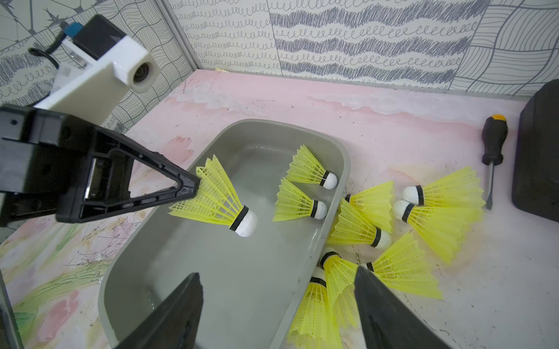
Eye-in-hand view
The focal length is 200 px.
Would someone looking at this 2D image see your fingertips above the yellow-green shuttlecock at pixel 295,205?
No.

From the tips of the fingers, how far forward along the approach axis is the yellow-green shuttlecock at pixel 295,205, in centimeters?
17.0cm along the approach axis.

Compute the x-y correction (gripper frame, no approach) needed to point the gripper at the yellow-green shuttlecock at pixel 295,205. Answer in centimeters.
Move the gripper 2.6cm to the right and 8.1cm down.

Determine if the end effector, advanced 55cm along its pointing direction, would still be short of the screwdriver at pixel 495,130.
No

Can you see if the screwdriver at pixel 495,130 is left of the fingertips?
No

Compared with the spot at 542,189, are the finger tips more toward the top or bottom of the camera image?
The finger tips are nearer the bottom of the camera image than the spot at 542,189.

